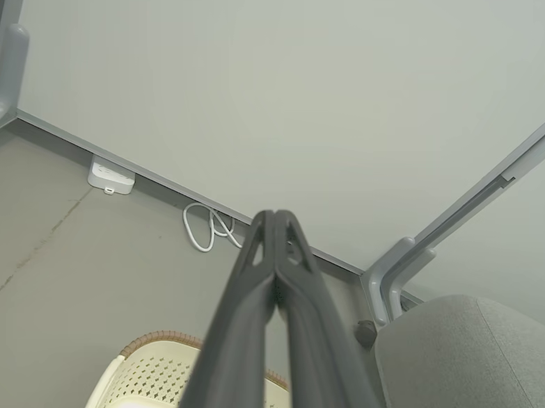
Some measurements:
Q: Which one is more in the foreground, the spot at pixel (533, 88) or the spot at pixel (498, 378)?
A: The nearer one is the spot at pixel (498, 378).
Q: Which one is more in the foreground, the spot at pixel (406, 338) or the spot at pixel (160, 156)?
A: The nearer one is the spot at pixel (406, 338).
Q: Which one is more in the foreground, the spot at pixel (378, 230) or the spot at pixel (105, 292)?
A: The nearer one is the spot at pixel (105, 292).
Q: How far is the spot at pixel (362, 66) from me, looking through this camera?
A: Roughly 24.8 inches from the viewpoint.
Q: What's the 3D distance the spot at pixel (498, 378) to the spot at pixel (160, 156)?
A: 28.9 inches or so.
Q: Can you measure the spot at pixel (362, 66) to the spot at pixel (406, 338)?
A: About 20.6 inches.
